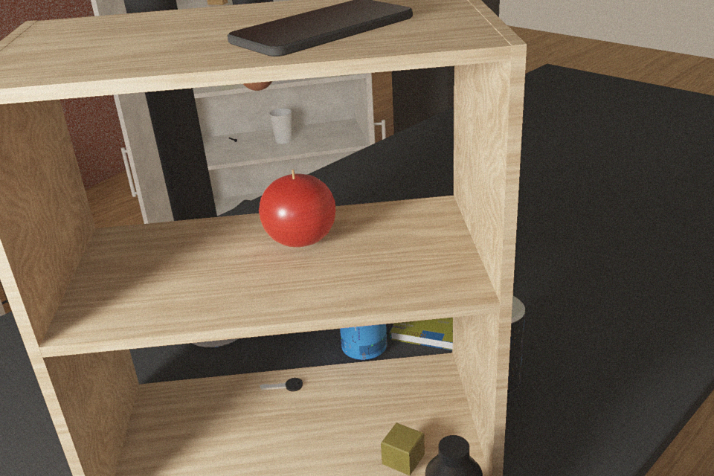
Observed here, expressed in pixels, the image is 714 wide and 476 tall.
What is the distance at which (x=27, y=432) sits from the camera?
3.062 feet

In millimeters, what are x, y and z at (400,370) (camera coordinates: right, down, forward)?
(58, 177, 974)

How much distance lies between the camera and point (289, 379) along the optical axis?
0.967 metres

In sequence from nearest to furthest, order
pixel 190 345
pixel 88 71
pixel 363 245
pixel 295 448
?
pixel 88 71 < pixel 363 245 < pixel 295 448 < pixel 190 345

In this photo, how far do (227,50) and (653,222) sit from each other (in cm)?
94.3

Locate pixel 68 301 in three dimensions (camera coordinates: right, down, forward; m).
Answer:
(-0.288, 0.064, 0.730)

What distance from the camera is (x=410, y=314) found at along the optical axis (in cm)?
68.3

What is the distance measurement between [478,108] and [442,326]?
0.431m

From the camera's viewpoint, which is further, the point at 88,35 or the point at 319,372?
the point at 319,372

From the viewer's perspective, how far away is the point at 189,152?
36.37 inches

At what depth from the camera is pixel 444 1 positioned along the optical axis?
0.702 m

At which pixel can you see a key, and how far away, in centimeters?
(288, 385), 95.7 centimeters

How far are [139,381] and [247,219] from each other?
0.315 meters

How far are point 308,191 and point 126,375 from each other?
37.3cm

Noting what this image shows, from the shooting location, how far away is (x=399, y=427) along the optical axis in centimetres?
83.6

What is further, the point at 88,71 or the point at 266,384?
the point at 266,384

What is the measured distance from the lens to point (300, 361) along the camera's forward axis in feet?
3.349

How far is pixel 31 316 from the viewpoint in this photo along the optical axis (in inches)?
25.89
